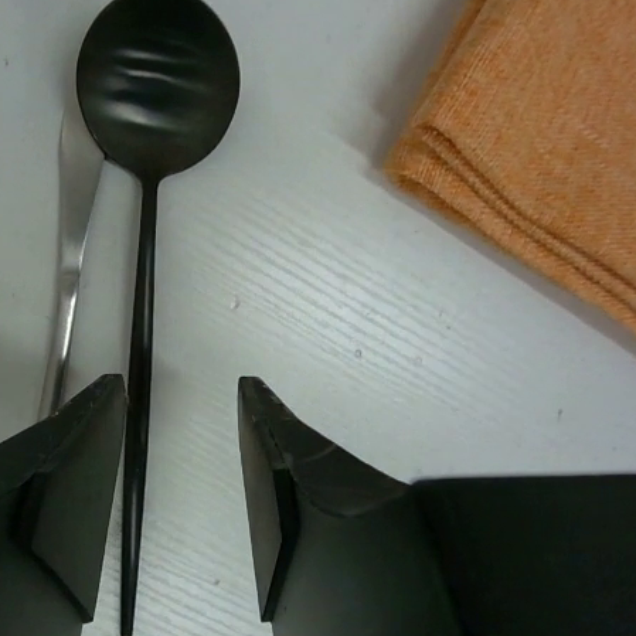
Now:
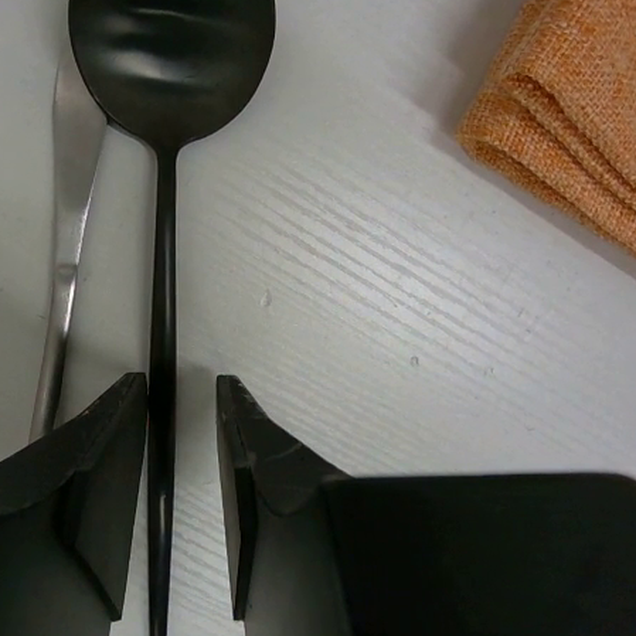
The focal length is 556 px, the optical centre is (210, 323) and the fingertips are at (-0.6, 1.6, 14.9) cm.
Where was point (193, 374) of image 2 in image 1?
[168, 375]
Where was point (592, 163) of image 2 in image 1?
[486, 192]
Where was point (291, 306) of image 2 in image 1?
[256, 309]
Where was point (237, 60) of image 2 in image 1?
[209, 111]
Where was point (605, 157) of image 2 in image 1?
[495, 188]
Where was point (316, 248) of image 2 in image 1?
[275, 260]
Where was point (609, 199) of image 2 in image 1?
[502, 220]
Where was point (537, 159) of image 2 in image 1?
[445, 189]
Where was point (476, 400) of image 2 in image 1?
[410, 385]
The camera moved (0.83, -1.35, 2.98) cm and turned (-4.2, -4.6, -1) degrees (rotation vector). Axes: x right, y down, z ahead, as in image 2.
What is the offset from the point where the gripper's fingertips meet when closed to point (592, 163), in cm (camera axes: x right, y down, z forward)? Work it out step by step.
Match in image 1: (486, 192)
Lens distortion: small
Without the rotation = (486, 192) rotated by (4.2, 4.6, 1) degrees = (553, 147)
Disparity in x = 553 - 592 = -39 px
Pixels from centre = 553 - 210 = 343 px
Depth = (focal length · move right - pixels from centre · move ahead) / disparity = (556 · 0.83 - 343 · 2.98) / (-39) = (461.48 - 1022.14) / (-39) = -560.66 / (-39) = 14.4 cm
Right of the camera ≈ 10.1 cm
Down from the camera ≈ -4.2 cm
Offset = (right, down, depth) - fingertips = (10.1, -4.2, 14.4) - (-0.6, 1.6, 14.9) = (10.7, -5.8, -0.5) cm
Between the fingers? no
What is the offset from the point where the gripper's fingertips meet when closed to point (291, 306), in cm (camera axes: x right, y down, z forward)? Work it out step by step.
Match in image 1: (256, 309)
Lens distortion: small
Without the rotation = (256, 309) rotated by (4.2, 4.6, 1) degrees = (302, 269)
Disparity in y = 269 - 306 = -37 px
Pixels from centre = 269 - 323 = -54 px
Depth = (focal length · move down - pixels from centre · move ahead) / disparity = (556 · (-1.35) - (-54) · 2.98) / (-37) = (-750.6 - (-160.92)) / (-37) = -589.68 / (-37) = 15.9 cm
Right of the camera = (x - centre x) · depth / focal length = (291 - 210) · 15.9 / 556 = 2.3 cm
Down from the camera = (y - centre y) · depth / focal length = (306 - 323) · 15.9 / 556 = -0.5 cm
Offset = (right, down, depth) - fingertips = (2.3, -0.5, 15.9) - (-0.6, 1.6, 14.9) = (2.9, -2.1, 1.0) cm
Between the fingers? no
